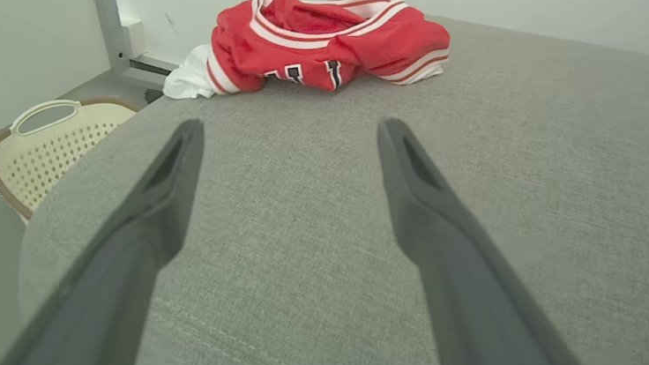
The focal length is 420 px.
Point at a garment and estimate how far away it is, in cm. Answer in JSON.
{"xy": [314, 43], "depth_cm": 36.2}
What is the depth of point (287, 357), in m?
0.20
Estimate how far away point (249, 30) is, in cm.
39.9
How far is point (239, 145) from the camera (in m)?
0.32
